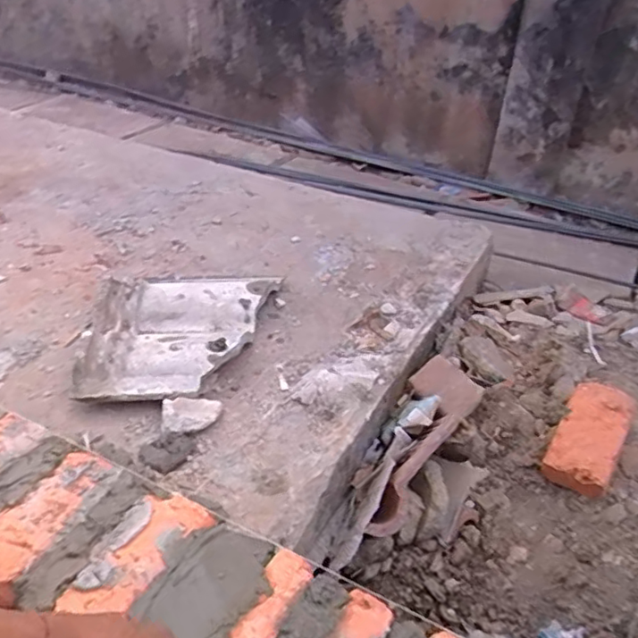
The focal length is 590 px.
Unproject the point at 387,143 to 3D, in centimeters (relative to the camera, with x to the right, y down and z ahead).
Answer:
(24.6, -63.2, 211.0)

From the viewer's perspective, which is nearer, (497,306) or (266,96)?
(497,306)

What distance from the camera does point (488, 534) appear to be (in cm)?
77.7

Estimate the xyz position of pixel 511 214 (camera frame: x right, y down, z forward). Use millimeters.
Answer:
(574, -313, 1747)

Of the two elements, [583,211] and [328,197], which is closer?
[328,197]

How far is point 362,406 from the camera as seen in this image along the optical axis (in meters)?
0.775

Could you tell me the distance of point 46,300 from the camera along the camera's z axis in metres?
0.972

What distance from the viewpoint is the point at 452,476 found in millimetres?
776

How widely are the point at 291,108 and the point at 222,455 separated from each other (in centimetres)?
181.1

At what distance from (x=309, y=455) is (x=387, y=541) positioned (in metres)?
0.149

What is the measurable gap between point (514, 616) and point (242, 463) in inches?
14.98

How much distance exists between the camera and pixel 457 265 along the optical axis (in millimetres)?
1131

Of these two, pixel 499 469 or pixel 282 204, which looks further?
pixel 282 204

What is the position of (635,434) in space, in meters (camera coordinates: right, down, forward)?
(0.435, 0.159, 0.805)

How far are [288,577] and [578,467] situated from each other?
405 millimetres

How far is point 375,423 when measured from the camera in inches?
31.78

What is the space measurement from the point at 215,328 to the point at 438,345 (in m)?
0.364

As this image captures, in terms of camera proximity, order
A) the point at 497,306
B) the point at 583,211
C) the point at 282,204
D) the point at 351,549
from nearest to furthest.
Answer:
the point at 351,549 < the point at 497,306 < the point at 282,204 < the point at 583,211

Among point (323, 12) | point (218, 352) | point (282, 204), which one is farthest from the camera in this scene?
point (323, 12)

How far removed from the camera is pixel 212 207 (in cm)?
133.7

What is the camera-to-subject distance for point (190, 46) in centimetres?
235.2

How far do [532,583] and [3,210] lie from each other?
1.224 m

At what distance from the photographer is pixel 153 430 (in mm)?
736
